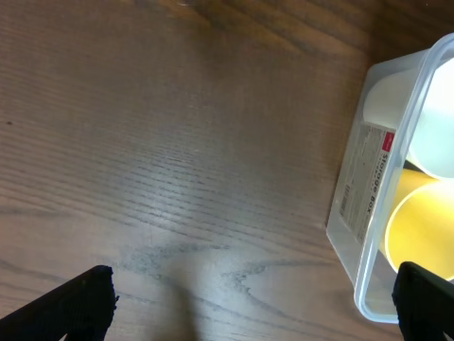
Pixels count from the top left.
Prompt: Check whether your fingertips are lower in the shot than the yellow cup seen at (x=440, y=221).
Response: Yes.

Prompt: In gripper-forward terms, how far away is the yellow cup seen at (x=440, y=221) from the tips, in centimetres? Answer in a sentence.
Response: The remaining forward travel before the fingers are even with the yellow cup seen at (x=440, y=221) is 12.6 cm.

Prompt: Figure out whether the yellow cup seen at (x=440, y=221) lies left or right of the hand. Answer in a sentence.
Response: To line up with the yellow cup seen at (x=440, y=221), the gripper must shift right.

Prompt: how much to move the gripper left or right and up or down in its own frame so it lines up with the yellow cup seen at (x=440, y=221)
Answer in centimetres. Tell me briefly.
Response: Move 15.0 cm right and 6.8 cm down.

